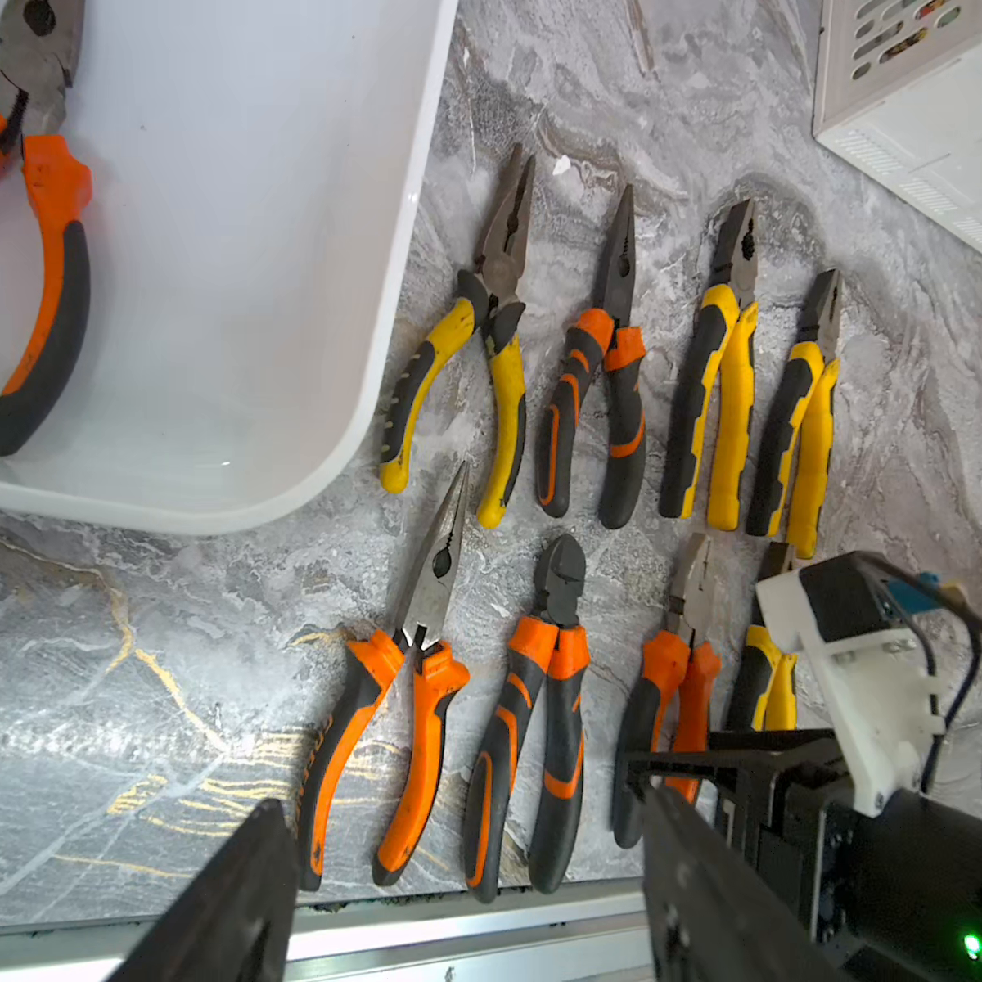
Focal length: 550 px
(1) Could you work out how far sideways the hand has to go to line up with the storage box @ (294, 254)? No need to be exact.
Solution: It comes to 7 centimeters to the left.
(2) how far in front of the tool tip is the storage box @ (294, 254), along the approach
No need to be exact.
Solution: Around 17 centimeters forward.
